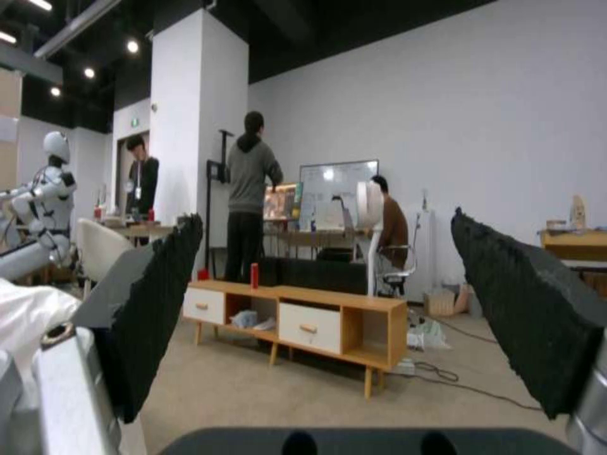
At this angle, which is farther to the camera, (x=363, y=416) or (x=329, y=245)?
(x=329, y=245)

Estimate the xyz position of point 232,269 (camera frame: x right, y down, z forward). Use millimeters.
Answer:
(-698, 304, 2971)

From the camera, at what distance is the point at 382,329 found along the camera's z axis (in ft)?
6.17

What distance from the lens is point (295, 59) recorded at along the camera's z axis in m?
5.56

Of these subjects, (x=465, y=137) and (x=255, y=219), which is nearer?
(x=255, y=219)

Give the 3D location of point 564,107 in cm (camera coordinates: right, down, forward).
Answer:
(295.8, -103.0, 349.1)

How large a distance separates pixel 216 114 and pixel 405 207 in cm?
293.0

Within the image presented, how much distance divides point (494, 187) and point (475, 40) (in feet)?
4.88

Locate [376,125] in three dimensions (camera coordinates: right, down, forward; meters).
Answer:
(1.108, -1.182, 4.734)

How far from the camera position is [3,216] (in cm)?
216.3

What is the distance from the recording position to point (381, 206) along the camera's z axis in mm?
2330

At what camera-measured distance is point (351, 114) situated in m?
4.96

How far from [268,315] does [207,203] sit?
2.42 m

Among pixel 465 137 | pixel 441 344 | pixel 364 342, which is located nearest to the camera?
pixel 364 342

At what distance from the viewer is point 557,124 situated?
11.533 ft

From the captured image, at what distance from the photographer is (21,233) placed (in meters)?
2.21

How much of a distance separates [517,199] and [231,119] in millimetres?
3962

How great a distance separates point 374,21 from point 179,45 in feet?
9.72

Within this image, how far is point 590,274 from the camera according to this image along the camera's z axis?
10.324 ft

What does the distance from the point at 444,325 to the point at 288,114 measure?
3809 millimetres

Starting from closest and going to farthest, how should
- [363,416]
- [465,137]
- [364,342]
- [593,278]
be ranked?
[363,416] → [364,342] → [593,278] → [465,137]

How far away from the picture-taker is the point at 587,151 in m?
3.36
